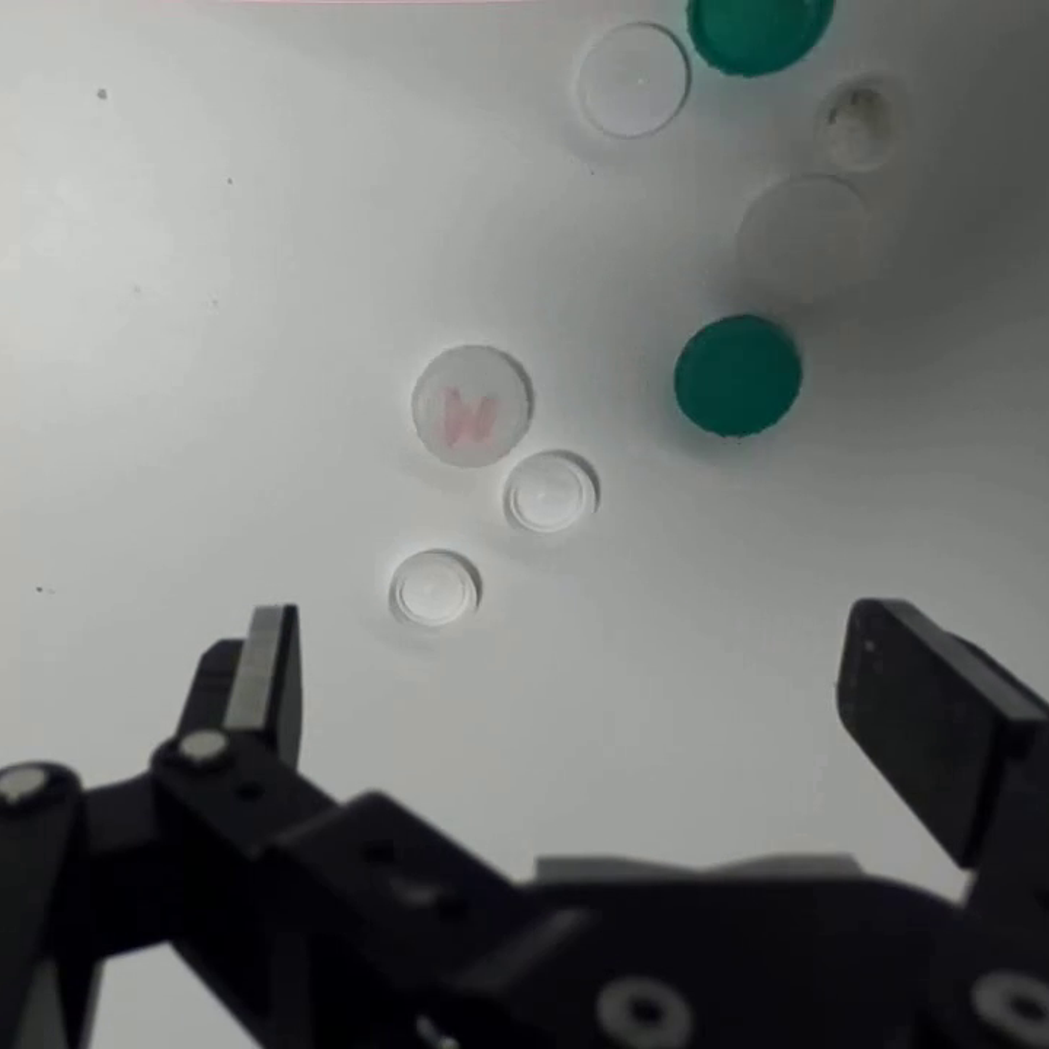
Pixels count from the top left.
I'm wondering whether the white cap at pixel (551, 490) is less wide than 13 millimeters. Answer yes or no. No.
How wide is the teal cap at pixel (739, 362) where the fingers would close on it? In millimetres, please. roughly 41 millimeters
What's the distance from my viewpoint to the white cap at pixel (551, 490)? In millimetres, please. Roughly 351 millimeters.
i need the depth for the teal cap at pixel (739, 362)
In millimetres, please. About 327 millimeters.
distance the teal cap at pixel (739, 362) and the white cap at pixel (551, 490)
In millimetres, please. Around 75 millimeters, point to point.
